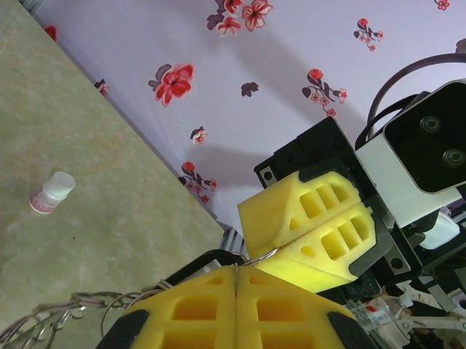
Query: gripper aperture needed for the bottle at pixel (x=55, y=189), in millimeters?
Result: 26 millimeters
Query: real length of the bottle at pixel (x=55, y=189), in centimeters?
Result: 5.7 centimeters
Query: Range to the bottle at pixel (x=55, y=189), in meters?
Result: 0.326 meters
